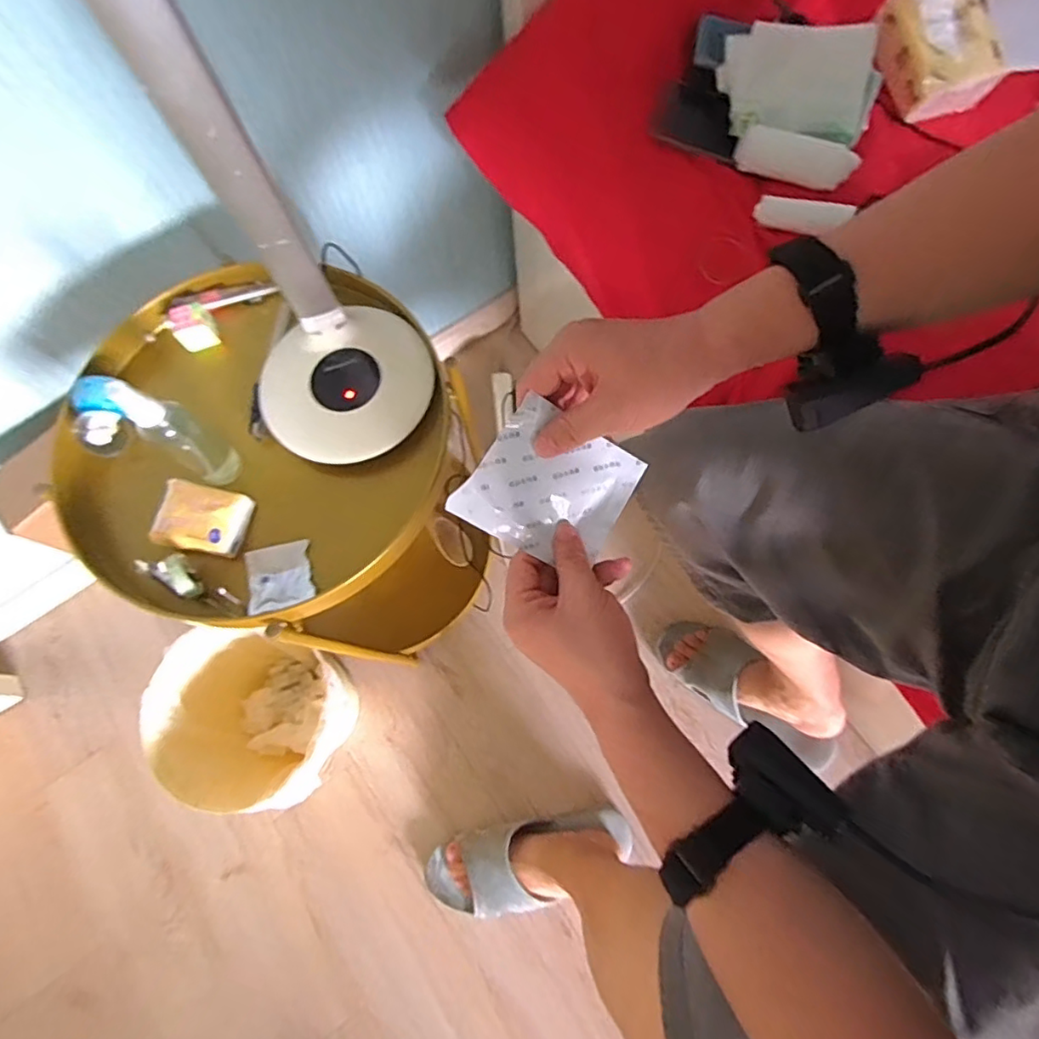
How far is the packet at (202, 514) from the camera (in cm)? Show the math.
Edges: (157, 509), (247, 531)
Physical span: about 8.3 cm
Span in pixels = sqrt((247 - 157)^2 + (531 - 509)^2) = 93 px
Focal length: about 580 px
Distance from the camera = focal length * physical span / span in pixels = 580 * 8.3 / 93 = 51.8 cm
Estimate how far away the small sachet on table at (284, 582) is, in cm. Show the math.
Edges: (247, 583), (312, 573)
Physical span: about 5.8 cm
Span in pixels = sqrt((312 - 247)^2 + (583 - 573)^2) = 66 px
Distance from the camera = focal length * physical span / span in pixels = 580 * 5.8 / 66 = 51.0 cm
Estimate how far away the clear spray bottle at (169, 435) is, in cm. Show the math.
Edges: (110, 384), (238, 477)
Physical span: about 13.2 cm
Span in pixels = sqrt((238 - 110)^2 + (477 - 384)^2) = 158 px
Distance from the camera = focal length * physical span / span in pixels = 580 * 13.2 / 158 = 48.5 cm
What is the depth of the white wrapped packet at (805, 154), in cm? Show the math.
Edges: (736, 144), (852, 173)
Physical span: about 12.9 cm
Span in pixels = sqrt((852 - 736)^2 + (173 - 144)^2) = 120 px
Distance from the camera = focal length * physical span / span in pixels = 580 * 12.9 / 120 = 62.4 cm
